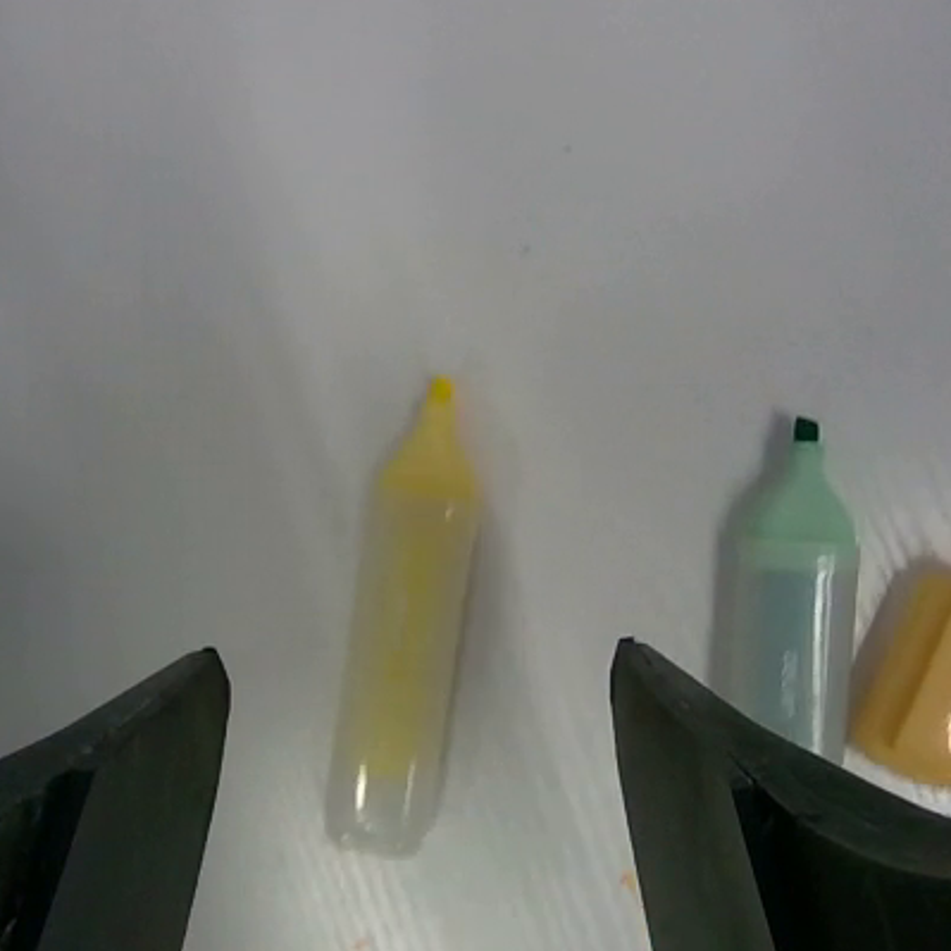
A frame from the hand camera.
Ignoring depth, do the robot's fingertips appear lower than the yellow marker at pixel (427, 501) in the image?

yes

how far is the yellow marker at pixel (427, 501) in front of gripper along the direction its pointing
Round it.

5 centimetres

